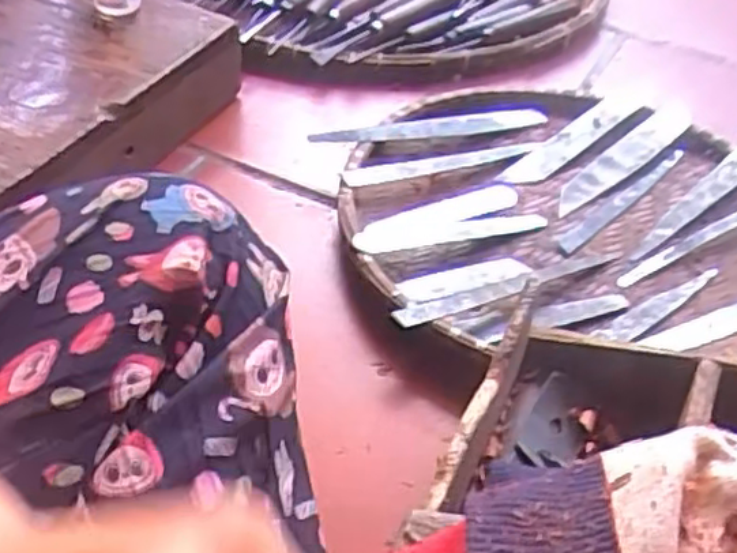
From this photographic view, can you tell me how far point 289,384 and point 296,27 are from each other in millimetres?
468

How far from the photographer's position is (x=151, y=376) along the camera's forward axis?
1.241 feet

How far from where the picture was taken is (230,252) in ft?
1.404

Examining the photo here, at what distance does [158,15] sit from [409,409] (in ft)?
1.244

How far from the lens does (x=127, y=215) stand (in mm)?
415

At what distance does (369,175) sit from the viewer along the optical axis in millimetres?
641

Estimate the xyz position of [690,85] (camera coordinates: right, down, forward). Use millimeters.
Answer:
(278, -165, 747)

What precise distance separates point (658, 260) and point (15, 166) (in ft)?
1.418

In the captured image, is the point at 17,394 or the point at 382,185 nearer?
the point at 17,394

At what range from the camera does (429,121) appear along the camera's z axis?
2.284 feet

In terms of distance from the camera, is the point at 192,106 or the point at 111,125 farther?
the point at 192,106

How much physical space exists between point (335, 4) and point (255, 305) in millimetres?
463

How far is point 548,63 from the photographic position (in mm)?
816

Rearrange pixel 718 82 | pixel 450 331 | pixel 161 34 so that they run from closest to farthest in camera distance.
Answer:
1. pixel 450 331
2. pixel 161 34
3. pixel 718 82

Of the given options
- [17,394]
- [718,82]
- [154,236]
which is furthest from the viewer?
[718,82]

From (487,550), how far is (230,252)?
8.25 inches

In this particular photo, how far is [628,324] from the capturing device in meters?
0.569

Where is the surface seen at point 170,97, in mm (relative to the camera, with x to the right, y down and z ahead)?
(-150, -136, 663)

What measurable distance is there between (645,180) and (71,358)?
0.471m

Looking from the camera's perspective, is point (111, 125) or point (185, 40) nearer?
point (111, 125)

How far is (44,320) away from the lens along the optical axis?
376 millimetres

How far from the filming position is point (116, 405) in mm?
361

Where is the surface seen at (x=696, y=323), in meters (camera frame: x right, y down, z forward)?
(0.216, 0.031, 0.568)
